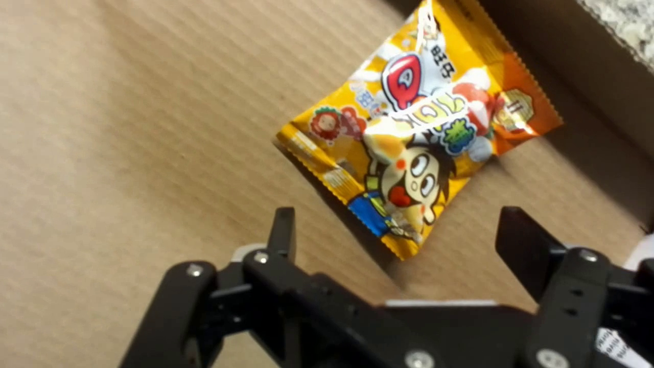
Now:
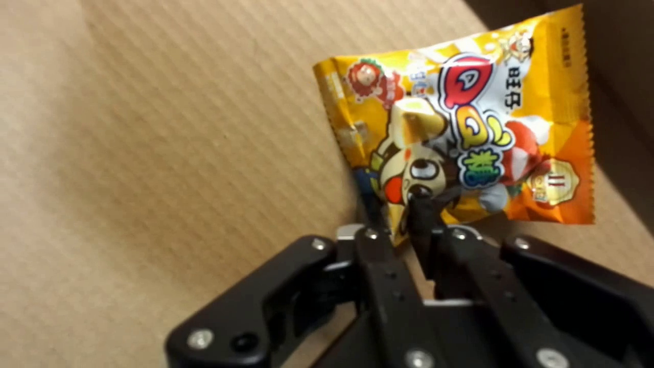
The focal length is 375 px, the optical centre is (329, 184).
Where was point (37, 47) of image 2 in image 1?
[117, 63]
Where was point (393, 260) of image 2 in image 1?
on the gripper
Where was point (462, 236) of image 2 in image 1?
on the gripper
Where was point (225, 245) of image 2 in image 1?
hidden
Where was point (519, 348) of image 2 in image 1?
on the gripper
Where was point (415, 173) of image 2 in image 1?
moved
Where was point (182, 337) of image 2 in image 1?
on the gripper
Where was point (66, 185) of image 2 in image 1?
[151, 187]
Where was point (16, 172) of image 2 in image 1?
[106, 177]
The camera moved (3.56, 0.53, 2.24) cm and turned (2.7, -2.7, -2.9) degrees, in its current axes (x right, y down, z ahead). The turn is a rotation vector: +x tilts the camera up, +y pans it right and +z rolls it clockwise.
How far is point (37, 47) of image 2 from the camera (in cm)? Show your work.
Same point in image 1: (117, 63)
Lens distortion: small
Corrected for the turn = (117, 63) rotated by (-2.7, 2.7, 2.9) degrees = (148, 75)
Parallax in x = 148 - 37 = 111 px
Pixels from centre = 148 - 329 = -181 px
Depth = (focal length · move right - pixels from centre · move ahead) / parallax = (375 · 3.56 - (-181) · 2.24) / 111 = (1335 - (-405.44)) / 111 = 1740.44 / 111 = 15.7 cm
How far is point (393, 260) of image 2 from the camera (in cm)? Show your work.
Same point in image 1: it moves with the camera, so can't triangulate
Depth by eye ≈ 10.7 cm
